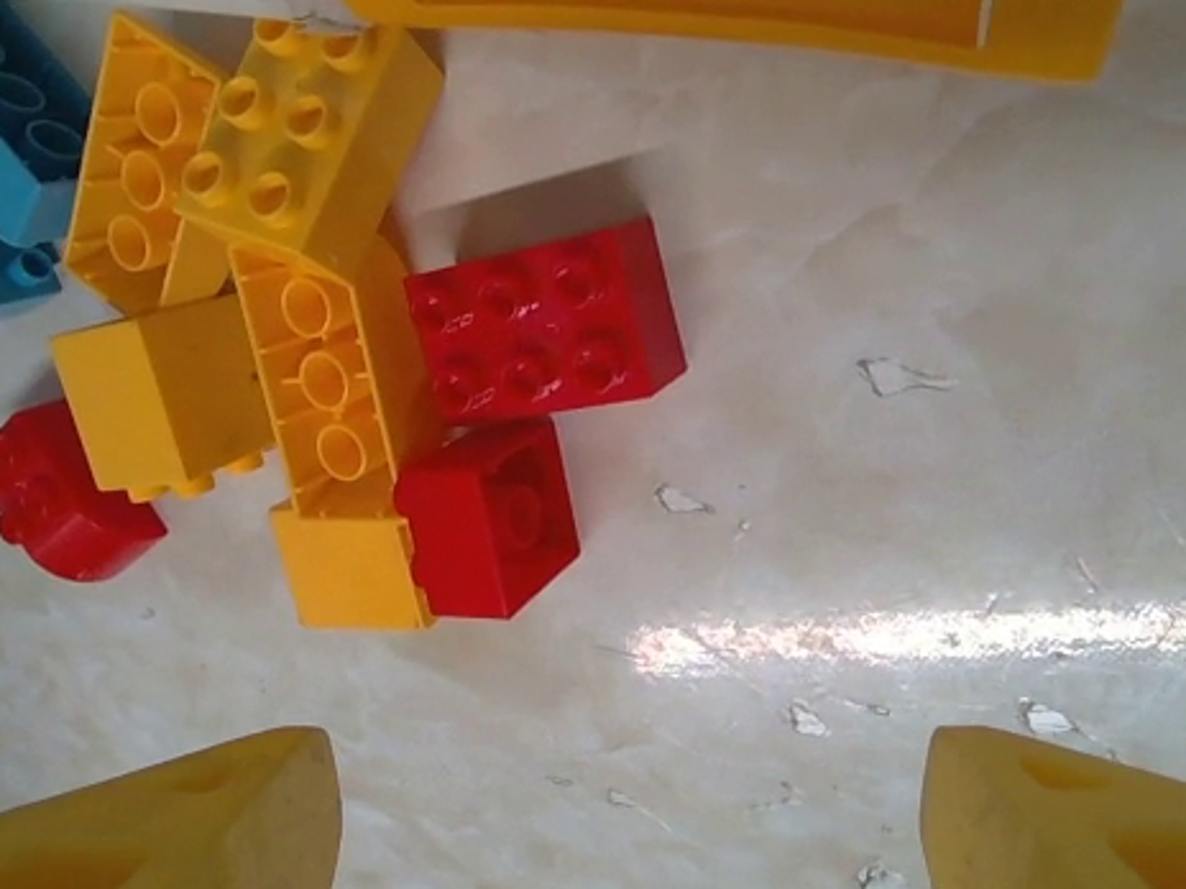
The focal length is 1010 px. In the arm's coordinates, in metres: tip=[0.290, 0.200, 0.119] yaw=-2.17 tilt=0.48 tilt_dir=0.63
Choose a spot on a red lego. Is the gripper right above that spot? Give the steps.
Red lego: pixel (80, 532)
Spot straight below the gripper: (885, 432)
Gap right in the picture: about -0.208 m
Gap up in the picture: about -0.052 m
Picture right, in the arm's axes = (cos(yaw), sin(yaw)) = (cos(-2.17), sin(-2.17)) = (-0.564, -0.826)
Picture up, in the arm's axes = (-sin(yaw), cos(yaw)) = (0.826, -0.564)
Move = gap right * picture right + gap up * picture up = -0.208 * (-0.564, -0.826) + (-0.052) * (0.826, -0.564) = (0.074, 0.201) m
Target = tip + move = (0.290, 0.200) + (0.074, 0.201) = (0.364, 0.401) m
Length of the move = sqrt(0.074^2 + 0.201^2) = 0.214 m
Lined up (within 0.02 m)? 0.214 >= 0.02, so no
